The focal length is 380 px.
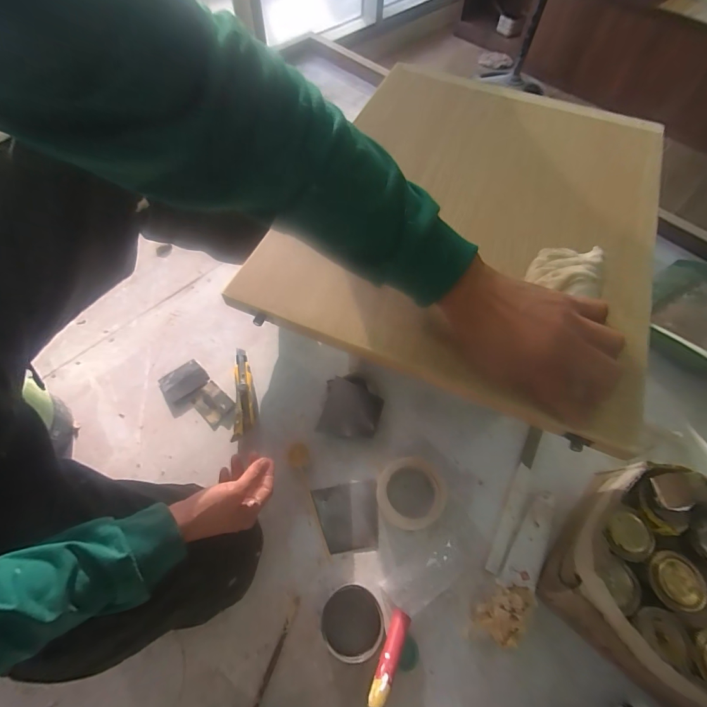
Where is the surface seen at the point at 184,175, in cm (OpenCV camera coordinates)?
(-12.5, -13.1, 28.0)

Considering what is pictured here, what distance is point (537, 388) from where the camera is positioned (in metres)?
0.30

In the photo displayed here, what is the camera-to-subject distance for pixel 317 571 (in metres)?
0.58

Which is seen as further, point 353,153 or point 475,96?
point 475,96

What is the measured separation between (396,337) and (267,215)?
0.519ft

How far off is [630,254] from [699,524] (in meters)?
0.41

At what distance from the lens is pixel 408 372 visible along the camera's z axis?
356 millimetres

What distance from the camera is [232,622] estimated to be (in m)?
0.55

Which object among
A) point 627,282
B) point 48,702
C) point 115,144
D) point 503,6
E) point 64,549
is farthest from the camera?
point 503,6

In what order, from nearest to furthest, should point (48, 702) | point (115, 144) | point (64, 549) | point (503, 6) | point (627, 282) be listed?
1. point (115, 144)
2. point (64, 549)
3. point (627, 282)
4. point (48, 702)
5. point (503, 6)

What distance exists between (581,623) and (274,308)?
0.59 metres

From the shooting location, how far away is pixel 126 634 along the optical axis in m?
0.41

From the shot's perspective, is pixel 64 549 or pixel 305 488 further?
pixel 305 488

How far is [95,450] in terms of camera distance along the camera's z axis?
65.3 centimetres

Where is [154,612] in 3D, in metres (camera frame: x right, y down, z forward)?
(-0.222, 0.289, 0.422)

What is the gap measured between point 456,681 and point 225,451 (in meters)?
0.48

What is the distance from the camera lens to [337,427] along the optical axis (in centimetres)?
67.3

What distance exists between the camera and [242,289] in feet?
1.25

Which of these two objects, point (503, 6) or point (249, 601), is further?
point (503, 6)

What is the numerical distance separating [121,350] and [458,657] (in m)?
0.78

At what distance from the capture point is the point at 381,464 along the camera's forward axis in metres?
0.64

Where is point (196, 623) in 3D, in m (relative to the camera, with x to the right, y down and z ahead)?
(-0.204, 0.351, 0.495)

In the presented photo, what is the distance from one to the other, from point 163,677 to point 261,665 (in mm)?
135
